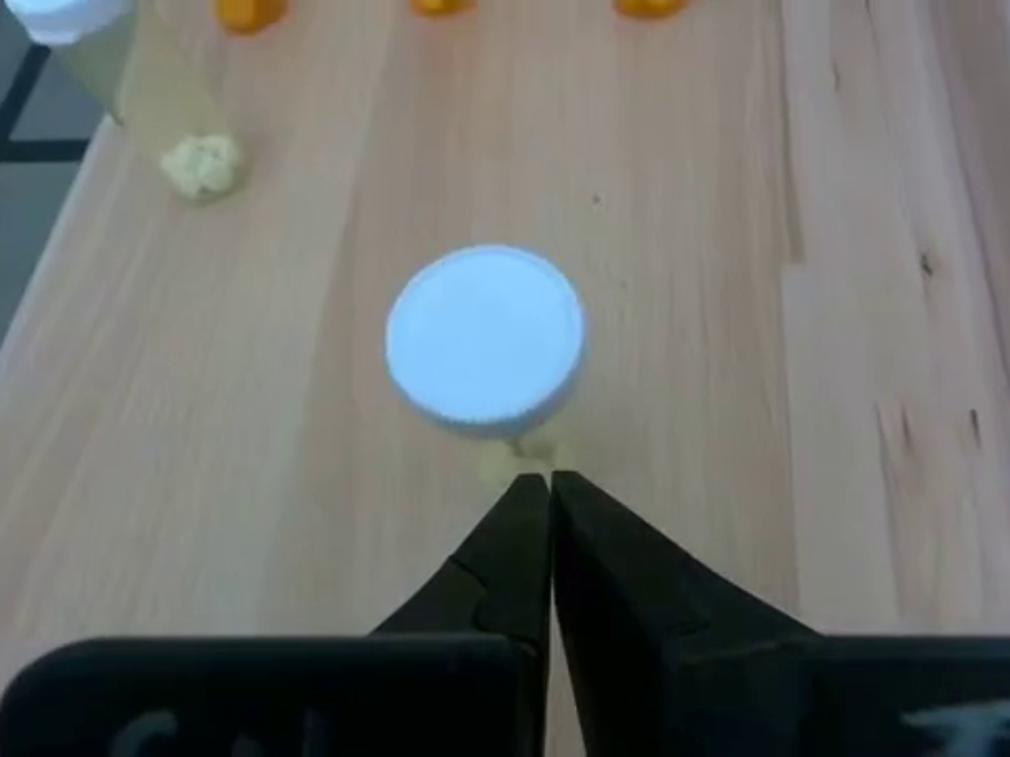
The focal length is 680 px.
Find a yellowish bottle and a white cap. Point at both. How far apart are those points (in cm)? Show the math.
Yellowish bottle: pixel (108, 38), depth ≈ 14.2 cm
White cap: pixel (487, 329), depth ≈ 8.9 cm
Offset across the image ≈ 10.3 cm
Depth offset = 14.2 - 8.9 = 5.3 cm
Straight-line distance = √(offset across the image² + depth offset²) = √(10.3² + 5.3²) = 11.6 cm
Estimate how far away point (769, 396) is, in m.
0.141
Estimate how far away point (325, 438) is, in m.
0.153
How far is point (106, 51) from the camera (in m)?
0.144
